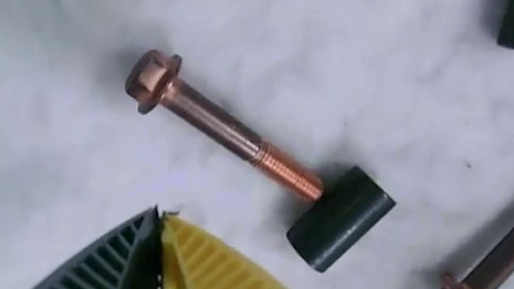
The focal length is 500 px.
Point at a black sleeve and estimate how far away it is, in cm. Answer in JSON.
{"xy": [342, 217], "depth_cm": 16.3}
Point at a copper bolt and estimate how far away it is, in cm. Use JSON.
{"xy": [217, 123], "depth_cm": 15.6}
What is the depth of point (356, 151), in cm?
17.5
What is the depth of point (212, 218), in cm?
18.1
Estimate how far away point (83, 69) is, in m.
0.159
